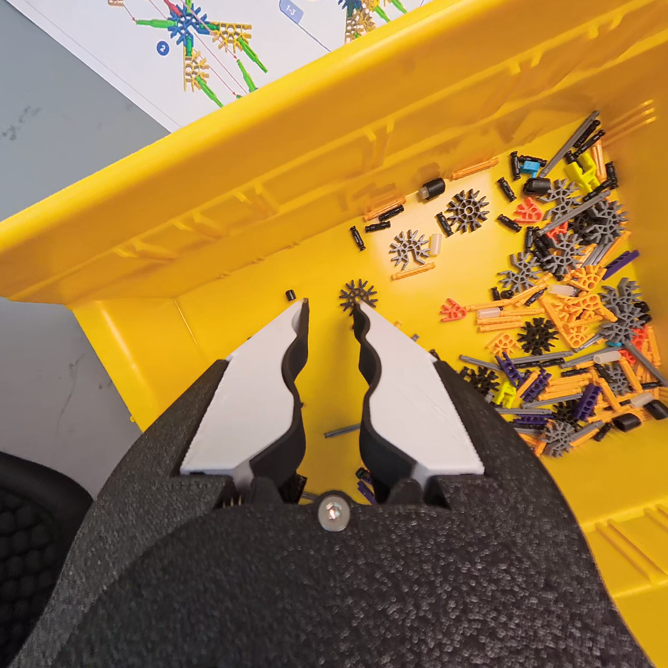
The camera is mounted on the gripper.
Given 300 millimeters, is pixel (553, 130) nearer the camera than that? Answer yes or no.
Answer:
Yes
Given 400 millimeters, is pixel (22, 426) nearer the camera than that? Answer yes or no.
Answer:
Yes
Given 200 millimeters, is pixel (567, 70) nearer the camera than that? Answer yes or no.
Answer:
Yes
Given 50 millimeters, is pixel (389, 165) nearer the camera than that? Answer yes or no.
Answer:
No
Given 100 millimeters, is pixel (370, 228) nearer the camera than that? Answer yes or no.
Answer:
No
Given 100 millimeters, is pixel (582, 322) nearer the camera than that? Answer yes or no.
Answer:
No
